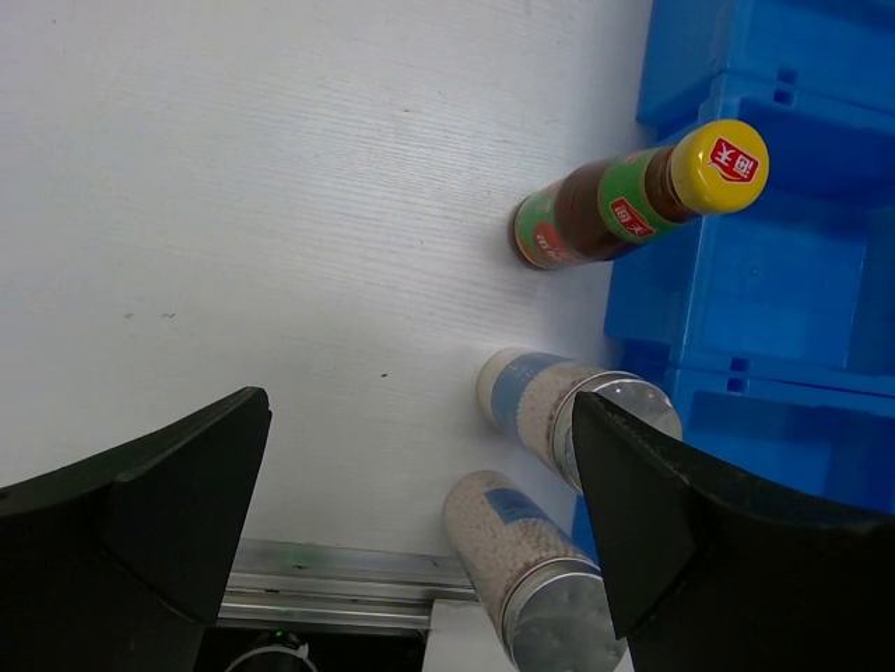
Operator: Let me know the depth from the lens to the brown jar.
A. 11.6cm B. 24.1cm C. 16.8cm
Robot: B.
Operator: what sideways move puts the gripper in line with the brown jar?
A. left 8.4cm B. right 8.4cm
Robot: B.
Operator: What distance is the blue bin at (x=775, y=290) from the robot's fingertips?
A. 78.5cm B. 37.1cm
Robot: B.
